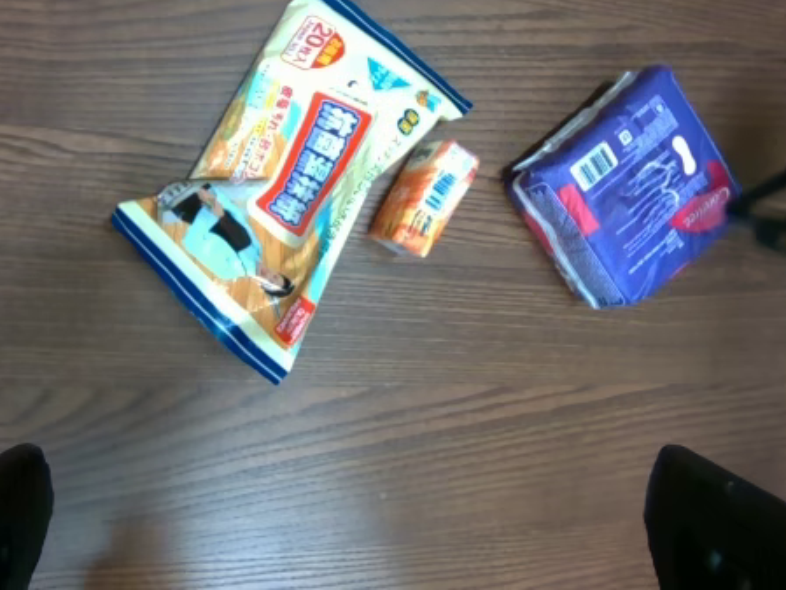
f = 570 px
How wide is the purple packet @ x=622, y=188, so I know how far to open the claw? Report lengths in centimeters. 13.1cm
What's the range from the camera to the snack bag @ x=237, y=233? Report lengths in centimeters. 33.3cm
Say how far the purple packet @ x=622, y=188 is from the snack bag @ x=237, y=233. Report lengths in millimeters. 256mm
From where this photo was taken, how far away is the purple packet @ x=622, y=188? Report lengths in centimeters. 38.0cm
